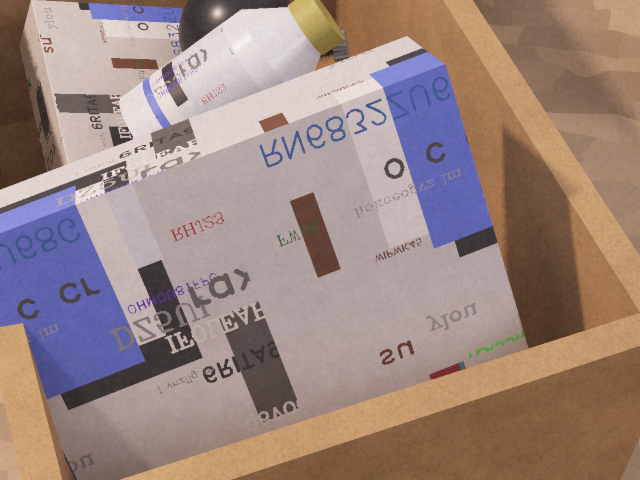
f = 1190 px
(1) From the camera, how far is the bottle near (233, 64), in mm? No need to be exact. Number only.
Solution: 573
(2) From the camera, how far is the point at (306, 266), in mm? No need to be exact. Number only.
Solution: 486
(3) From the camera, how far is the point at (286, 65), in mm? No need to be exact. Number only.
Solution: 576
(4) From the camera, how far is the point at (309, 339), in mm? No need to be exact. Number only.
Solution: 498
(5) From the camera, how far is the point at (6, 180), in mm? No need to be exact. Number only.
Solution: 735
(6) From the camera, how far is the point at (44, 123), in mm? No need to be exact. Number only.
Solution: 645
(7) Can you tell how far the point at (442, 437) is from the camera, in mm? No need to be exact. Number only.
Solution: 467
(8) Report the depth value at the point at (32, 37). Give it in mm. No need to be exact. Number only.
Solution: 662
